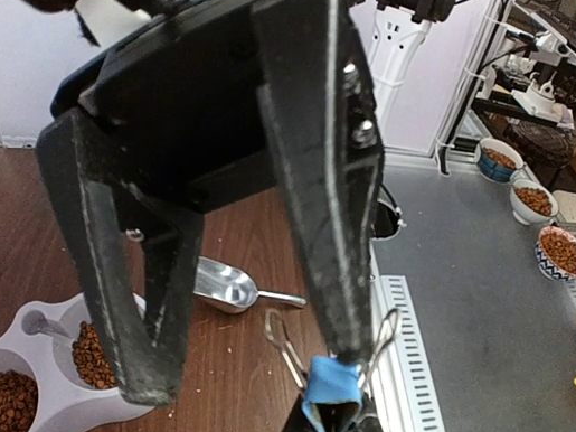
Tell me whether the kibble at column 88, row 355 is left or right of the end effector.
Left
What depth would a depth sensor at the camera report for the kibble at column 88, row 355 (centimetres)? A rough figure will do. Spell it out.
Thirty-five centimetres
